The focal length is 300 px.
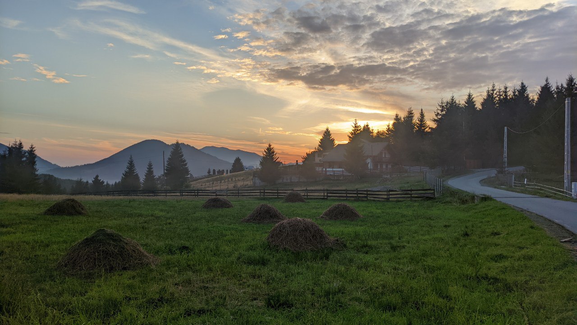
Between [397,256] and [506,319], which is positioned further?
[397,256]

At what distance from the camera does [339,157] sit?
72562 millimetres

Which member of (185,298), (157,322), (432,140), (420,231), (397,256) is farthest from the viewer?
(432,140)

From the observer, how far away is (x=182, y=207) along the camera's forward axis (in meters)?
23.3

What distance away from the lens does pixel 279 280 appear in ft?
23.6

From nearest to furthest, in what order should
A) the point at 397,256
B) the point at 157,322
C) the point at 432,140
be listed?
1. the point at 157,322
2. the point at 397,256
3. the point at 432,140

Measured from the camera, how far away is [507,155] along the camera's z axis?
73.7m

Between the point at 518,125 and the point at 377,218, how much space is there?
7159 cm

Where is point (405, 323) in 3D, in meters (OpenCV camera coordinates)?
(2.00, 2.73, 5.13)

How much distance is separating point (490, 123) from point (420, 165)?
75.6ft

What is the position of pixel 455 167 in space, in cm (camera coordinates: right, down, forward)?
(3389, 96, 6141)

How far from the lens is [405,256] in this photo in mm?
9188

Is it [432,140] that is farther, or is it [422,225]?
[432,140]

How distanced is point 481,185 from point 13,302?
40113 mm

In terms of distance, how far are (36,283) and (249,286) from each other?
4879mm

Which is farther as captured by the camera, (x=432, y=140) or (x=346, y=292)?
(x=432, y=140)

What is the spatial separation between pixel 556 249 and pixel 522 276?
210cm

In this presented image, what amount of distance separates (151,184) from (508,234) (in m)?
77.0

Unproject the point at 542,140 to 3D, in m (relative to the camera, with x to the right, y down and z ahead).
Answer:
(37.63, -3.23, 44.62)

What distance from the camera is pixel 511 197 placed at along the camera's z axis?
74.5ft

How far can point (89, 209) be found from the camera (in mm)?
21359

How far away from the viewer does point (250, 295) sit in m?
6.39

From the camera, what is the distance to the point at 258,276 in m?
7.62
